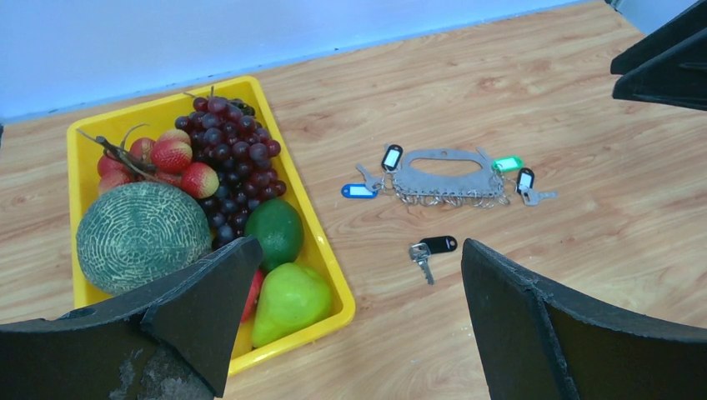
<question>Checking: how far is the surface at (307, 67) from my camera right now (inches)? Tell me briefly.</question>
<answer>Estimated at 24.1 inches.</answer>
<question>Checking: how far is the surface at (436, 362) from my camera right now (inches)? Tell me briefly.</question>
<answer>Estimated at 14.9 inches.</answer>
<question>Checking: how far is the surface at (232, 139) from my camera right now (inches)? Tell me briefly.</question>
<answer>Estimated at 16.2 inches.</answer>
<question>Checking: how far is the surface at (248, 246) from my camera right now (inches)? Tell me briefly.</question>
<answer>Estimated at 5.7 inches.</answer>
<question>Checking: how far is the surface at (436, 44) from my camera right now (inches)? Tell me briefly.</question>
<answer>Estimated at 25.7 inches.</answer>
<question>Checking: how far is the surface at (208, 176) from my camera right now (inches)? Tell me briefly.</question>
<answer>Estimated at 15.3 inches.</answer>
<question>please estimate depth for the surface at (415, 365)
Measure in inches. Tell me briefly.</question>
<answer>Somewhere near 14.8 inches.</answer>
